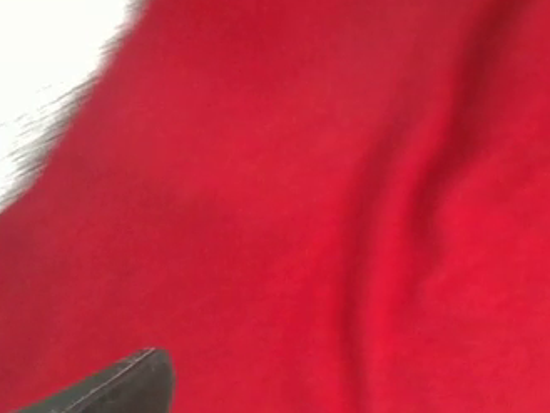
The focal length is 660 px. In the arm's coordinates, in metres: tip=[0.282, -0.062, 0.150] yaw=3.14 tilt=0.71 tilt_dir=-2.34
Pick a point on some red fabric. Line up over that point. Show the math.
Red fabric: pixel (418, 141)
Where the gripper would land: (195, 225)
Offset right in the picture: about 0.098 m
Offset up in the picture: about 0.024 m
Picture right, in the arm's axes = (cos(yaw), sin(yaw)) = (cos(3.14), sin(3.14)) = (-1.000, 0.002)
Picture up, in the arm's axes = (-sin(yaw), cos(yaw)) = (-0.002, -1.000)
Move = offset right * picture right + offset up * picture up = 0.098 * (-1.000, 0.002) + 0.024 * (-0.002, -1.000) = (-0.098, -0.024) m
Goal = tip + move = (0.282, -0.062) + (-0.098, -0.024) = (0.184, -0.086) m
Length of the move = sqrt((-0.098)^2 + (-0.024)^2) = 0.101 m
Lined up before the move (within 0.02 m)? 0.101 >= 0.02, so no
